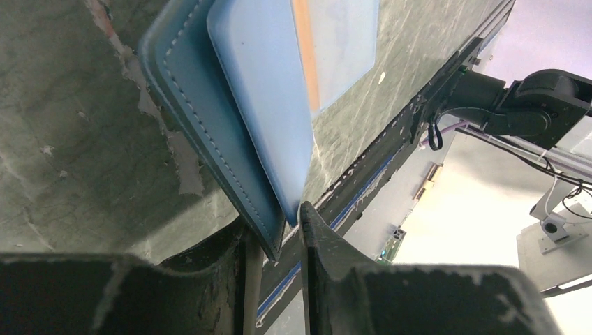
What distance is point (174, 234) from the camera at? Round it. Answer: 6 inches
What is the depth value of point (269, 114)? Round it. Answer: 4 inches
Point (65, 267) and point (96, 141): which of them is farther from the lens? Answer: point (96, 141)
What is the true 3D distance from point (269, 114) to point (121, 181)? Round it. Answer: 2 inches
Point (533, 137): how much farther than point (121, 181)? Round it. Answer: 10 inches
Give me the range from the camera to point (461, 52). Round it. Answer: 16 inches
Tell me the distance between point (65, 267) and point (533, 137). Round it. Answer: 18 inches
